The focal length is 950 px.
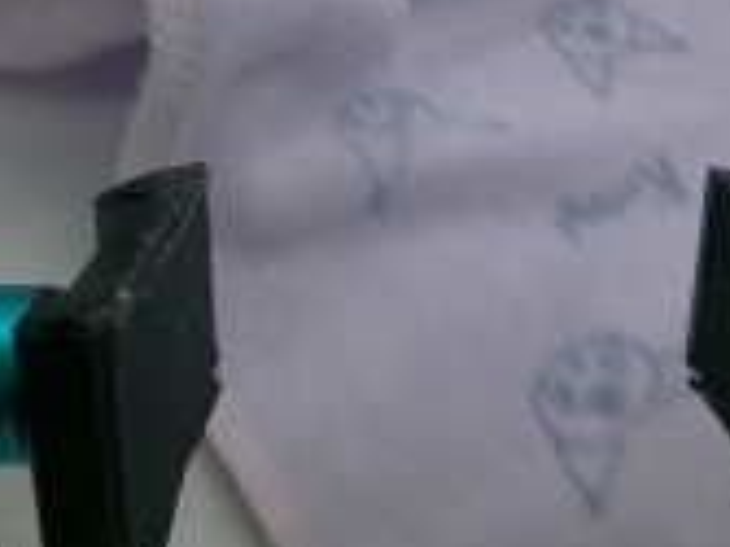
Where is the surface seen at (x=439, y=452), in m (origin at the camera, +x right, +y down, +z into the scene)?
(0.010, 0.025, 0.135)

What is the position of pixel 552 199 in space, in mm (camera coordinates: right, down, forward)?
(32, -13, 163)

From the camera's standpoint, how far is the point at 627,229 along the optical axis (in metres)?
0.162

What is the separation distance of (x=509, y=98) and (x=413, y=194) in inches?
1.22

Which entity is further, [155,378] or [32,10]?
[32,10]

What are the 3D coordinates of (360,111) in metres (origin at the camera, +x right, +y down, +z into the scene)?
(-0.001, -0.029, 0.166)

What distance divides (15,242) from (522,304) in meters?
0.078

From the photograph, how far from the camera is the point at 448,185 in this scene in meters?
0.160

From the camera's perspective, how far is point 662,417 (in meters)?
0.145

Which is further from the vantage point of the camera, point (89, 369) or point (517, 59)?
point (517, 59)

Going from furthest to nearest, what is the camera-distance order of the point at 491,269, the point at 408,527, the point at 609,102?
the point at 609,102 → the point at 491,269 → the point at 408,527

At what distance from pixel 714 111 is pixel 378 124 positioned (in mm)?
68

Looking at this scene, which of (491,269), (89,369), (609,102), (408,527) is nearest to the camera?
(89,369)

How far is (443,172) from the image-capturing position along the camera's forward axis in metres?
0.162

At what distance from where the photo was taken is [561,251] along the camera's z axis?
158mm

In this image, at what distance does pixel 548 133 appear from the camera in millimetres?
171

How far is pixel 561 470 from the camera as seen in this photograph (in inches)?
5.40

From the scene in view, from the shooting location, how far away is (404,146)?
6.43 inches

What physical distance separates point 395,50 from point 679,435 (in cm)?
8.2

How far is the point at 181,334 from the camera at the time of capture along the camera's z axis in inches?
3.48

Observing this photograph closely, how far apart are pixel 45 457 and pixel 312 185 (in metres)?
0.088

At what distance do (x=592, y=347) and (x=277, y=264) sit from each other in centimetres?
5.0

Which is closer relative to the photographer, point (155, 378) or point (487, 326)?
point (155, 378)
